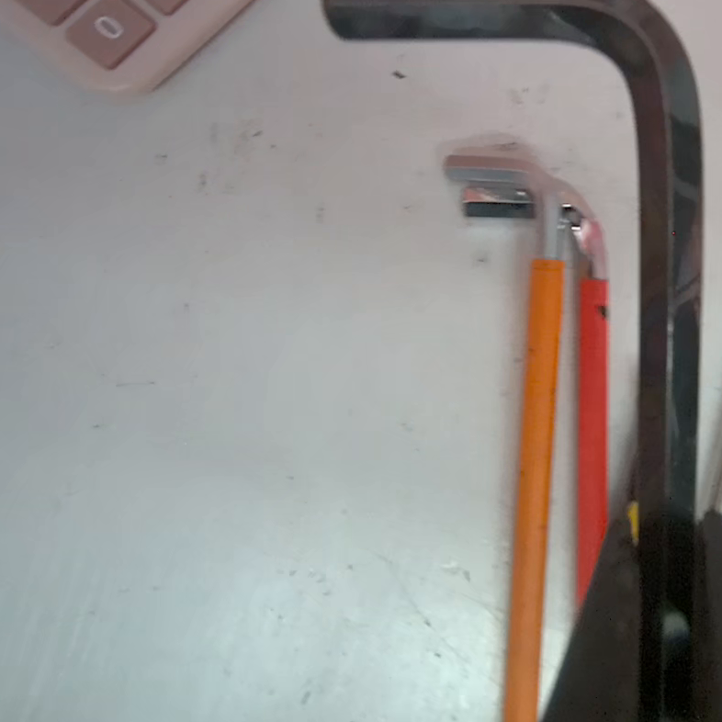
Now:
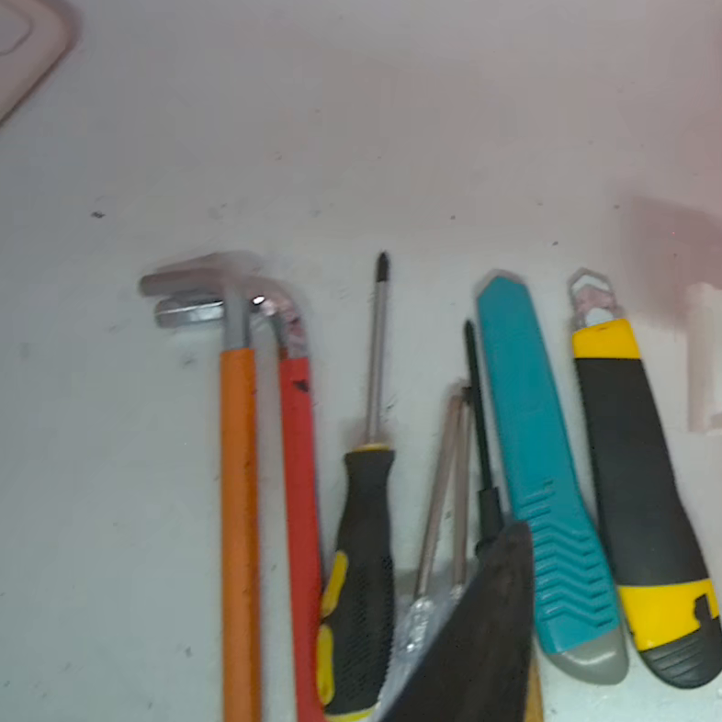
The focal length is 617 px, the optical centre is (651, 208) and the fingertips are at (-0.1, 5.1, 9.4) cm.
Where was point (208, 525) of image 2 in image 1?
[493, 445]
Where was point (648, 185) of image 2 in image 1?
out of view
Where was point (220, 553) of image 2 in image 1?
[512, 480]
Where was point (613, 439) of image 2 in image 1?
out of view
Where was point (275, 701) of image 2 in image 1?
[548, 641]
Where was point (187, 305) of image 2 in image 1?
[495, 198]
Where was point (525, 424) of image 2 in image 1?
out of view
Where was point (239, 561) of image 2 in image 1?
[536, 494]
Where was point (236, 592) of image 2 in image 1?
[532, 526]
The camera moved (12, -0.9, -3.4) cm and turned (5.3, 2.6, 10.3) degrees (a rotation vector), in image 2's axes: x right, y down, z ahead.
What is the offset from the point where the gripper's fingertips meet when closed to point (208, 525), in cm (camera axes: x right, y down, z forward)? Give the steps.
Same point in image 1: (493, 445)
Lens distortion: small
Without the rotation = (493, 445) rotated by (-5.3, -2.6, -10.3) degrees = (508, 545)
Shift in x = 508 - 208 = 300 px
Pixels from centre = 508 - 651 = -143 px
Depth = (focal length × move right - pixels from centre × move ahead) / shift = (617 × 12 - (-143) × (-3.4)) / 300 = (7404 - 486.2) / 300 = 6917.8 / 300 = 23.1 cm
Right of the camera ≈ -16.7 cm
Down from the camera ≈ 11.1 cm
Offset = (right, down, depth) - fingertips = (-16.7, 11.1, 23.1) - (-0.1, 5.1, 9.4) = (-16.6, 6.0, 13.7) cm
Is that point where the fingertips would close? no
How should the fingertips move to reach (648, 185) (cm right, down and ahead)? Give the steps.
Same point in image 1: out of view, so can't triangulate
Depth ≈ 31.8 cm
Right of the camera = (x - centre x) × depth / focal length = (648 - 651) × 31.8 / 617 = -0.2 cm
Down from the camera = (y - centre y) × depth / focal length = (185 - 208) × 31.8 / 617 = -1.2 cm
Offset = (right, down, depth) - fingertips = (-0.2, -1.2, 31.8) - (-0.1, 5.1, 9.4) = (-0.1, -6.3, 22.4) cm
Is that point where the fingertips would close? no
